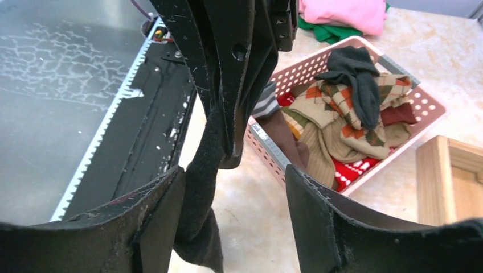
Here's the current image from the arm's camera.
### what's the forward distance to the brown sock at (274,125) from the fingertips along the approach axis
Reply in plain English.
Something like 18.9 cm.

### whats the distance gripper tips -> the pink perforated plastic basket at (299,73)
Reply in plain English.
The gap is 33.1 cm.

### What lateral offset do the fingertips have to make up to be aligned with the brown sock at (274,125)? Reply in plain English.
5.6 cm to the right, roughly.

